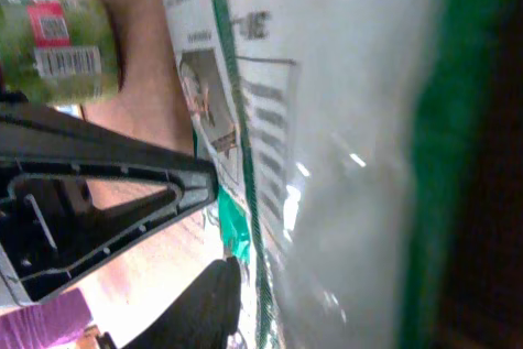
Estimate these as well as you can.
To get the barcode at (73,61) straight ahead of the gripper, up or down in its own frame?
Up
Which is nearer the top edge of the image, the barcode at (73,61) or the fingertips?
The barcode at (73,61)
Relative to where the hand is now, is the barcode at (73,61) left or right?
Left
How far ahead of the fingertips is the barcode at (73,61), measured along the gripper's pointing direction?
12.6 centimeters
